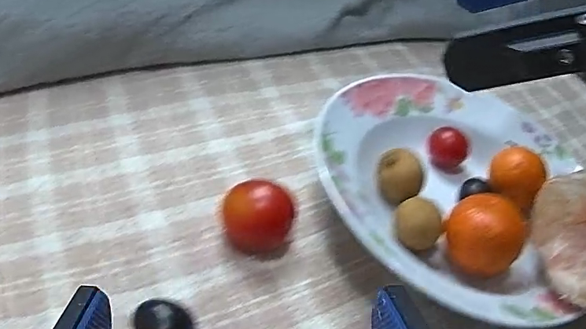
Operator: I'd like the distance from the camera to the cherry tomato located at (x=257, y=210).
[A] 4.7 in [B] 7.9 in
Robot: B
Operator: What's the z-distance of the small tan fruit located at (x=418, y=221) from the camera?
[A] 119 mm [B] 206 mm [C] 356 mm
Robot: B
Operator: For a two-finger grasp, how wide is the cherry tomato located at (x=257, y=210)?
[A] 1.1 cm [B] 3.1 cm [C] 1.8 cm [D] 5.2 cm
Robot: B
